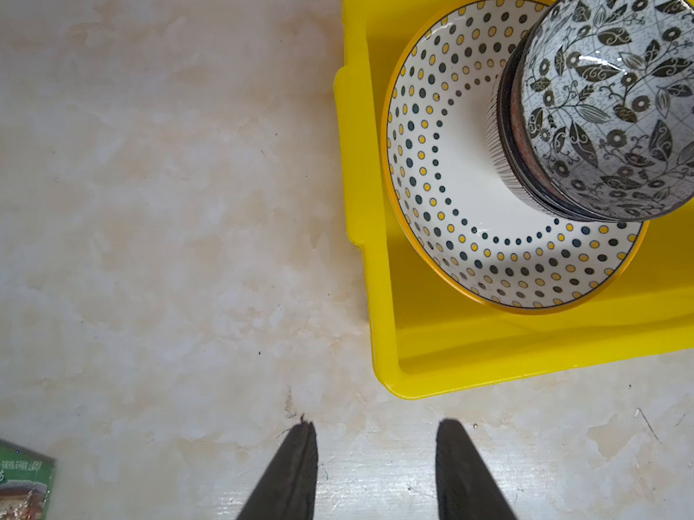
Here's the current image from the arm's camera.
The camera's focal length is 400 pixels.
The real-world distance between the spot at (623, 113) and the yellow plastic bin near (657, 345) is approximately 0.131 m.
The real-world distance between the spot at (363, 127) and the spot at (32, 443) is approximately 0.289 m.
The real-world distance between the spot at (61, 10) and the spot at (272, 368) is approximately 0.281 m.
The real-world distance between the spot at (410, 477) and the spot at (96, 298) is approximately 0.255 m.
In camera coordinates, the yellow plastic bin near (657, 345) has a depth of 0.222 m.
